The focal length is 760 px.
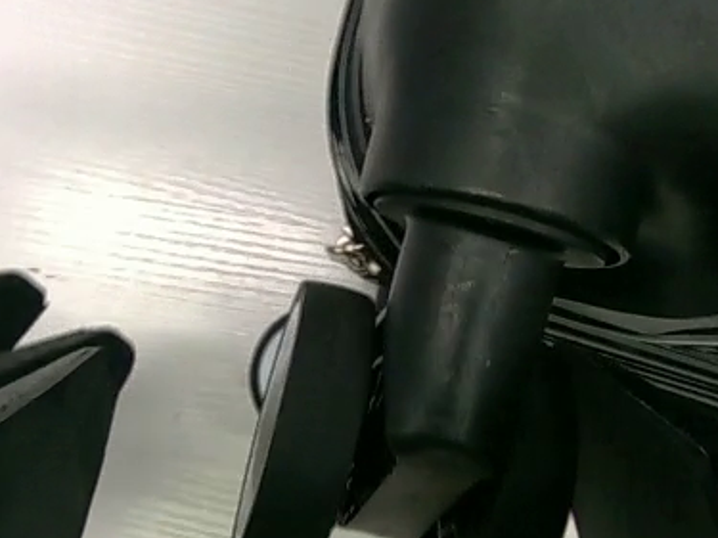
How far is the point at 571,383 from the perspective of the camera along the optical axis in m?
0.137

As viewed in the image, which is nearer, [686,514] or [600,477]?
[686,514]

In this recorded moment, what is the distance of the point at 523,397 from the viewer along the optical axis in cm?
11.6

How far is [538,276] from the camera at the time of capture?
113mm

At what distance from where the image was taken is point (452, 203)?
0.109 meters

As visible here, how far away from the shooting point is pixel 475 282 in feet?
0.365

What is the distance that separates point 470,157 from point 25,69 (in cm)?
29.3

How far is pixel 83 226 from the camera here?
33.0 centimetres

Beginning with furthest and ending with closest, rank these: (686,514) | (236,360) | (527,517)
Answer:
(236,360) → (527,517) → (686,514)

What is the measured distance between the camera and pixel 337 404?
0.402 ft

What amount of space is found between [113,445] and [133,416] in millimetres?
14

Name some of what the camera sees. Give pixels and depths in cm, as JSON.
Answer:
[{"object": "double caster wheel", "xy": [307, 433], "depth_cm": 12.1}, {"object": "shell", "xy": [642, 50], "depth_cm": 10.6}]

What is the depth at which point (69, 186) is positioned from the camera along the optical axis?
332mm

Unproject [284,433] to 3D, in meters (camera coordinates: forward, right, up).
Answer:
(0.121, -0.012, -0.026)

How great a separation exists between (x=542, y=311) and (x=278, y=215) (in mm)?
227

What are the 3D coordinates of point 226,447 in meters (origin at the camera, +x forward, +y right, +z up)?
(0.321, -0.056, -0.075)

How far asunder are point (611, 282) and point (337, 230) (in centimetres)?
21.0

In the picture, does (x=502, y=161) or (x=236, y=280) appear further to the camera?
(x=236, y=280)
